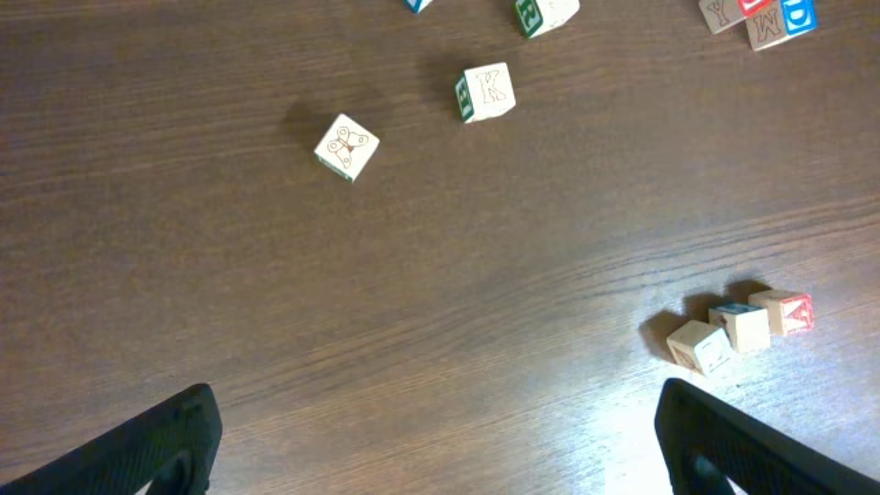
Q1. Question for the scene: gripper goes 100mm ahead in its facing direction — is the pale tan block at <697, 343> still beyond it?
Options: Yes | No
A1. Yes

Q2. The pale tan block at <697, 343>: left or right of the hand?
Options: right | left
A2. right

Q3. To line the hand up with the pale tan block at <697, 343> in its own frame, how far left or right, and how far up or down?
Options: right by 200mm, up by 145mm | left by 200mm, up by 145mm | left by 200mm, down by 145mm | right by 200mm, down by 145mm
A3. right by 200mm, down by 145mm

